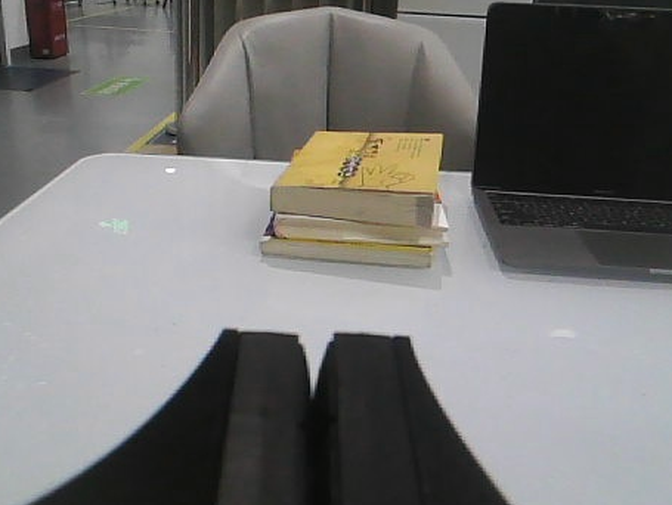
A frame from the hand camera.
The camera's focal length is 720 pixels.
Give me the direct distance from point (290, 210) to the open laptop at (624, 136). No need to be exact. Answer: My estimate is 404mm.
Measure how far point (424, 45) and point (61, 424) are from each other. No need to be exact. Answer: approx 888mm
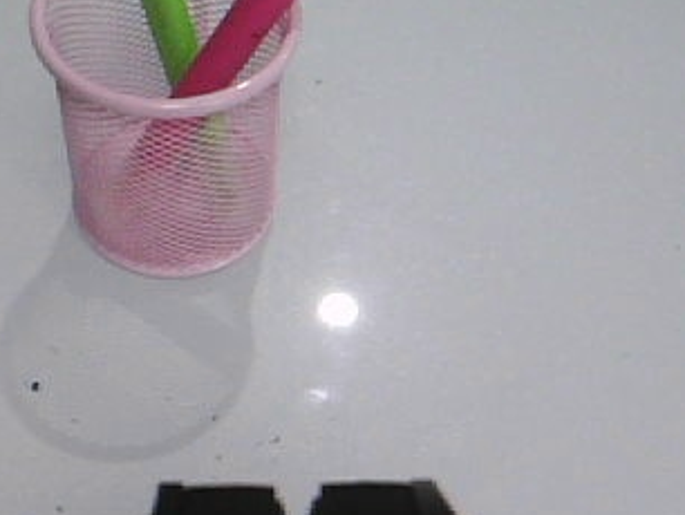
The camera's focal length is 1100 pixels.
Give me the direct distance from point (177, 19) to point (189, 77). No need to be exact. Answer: My estimate is 21mm.
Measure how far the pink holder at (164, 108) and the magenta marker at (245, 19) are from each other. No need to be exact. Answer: approx 47mm
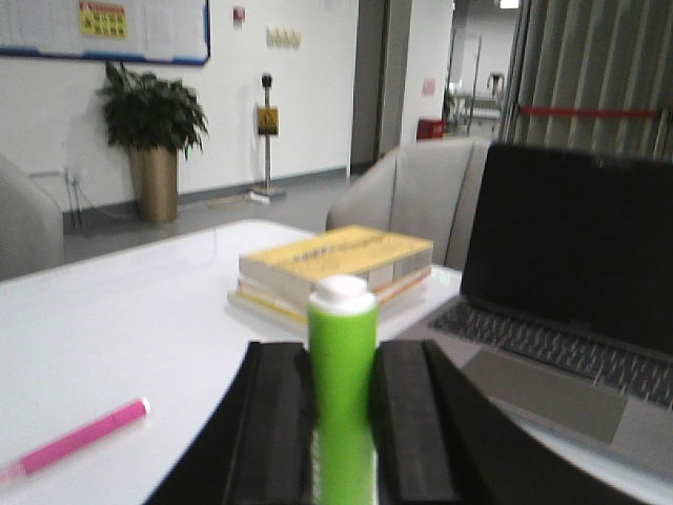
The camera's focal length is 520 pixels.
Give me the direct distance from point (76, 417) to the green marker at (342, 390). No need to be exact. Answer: My estimate is 400mm.
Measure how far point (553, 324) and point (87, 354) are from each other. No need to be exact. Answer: approx 502mm
